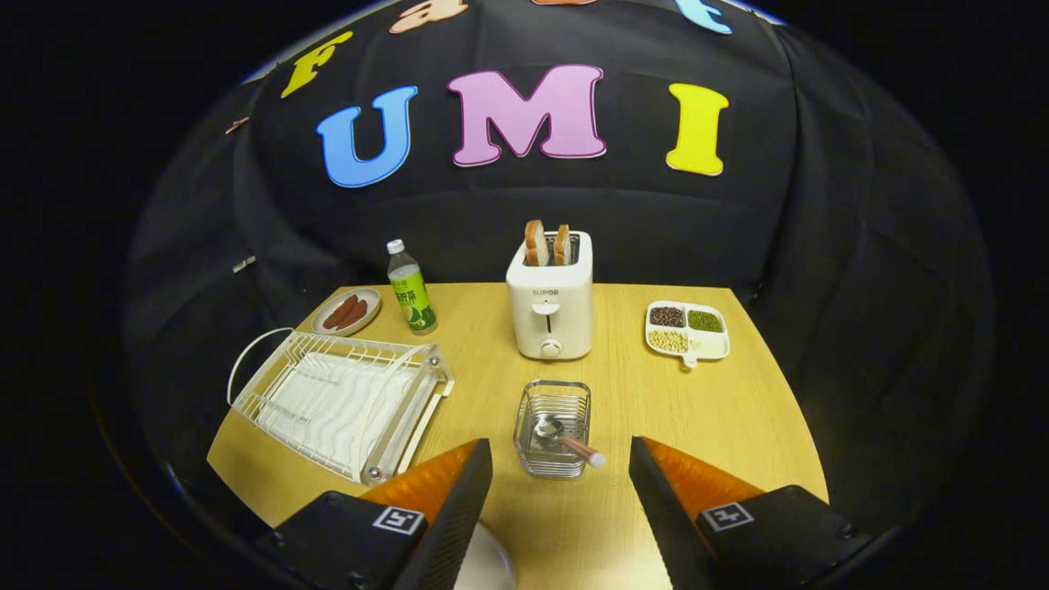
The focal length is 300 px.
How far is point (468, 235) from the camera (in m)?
0.698
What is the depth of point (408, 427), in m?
0.348
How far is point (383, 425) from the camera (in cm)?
35.8
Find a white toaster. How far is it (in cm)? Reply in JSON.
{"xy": [550, 290], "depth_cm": 39.3}
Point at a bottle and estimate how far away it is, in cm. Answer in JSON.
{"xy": [407, 281], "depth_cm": 47.2}
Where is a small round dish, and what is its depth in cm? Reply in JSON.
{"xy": [366, 295], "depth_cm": 65.9}
